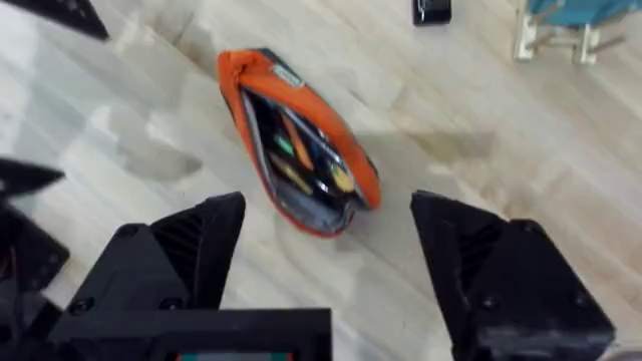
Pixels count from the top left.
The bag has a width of ten centimetres.
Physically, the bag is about twenty-one centimetres in length.
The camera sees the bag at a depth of forty centimetres.
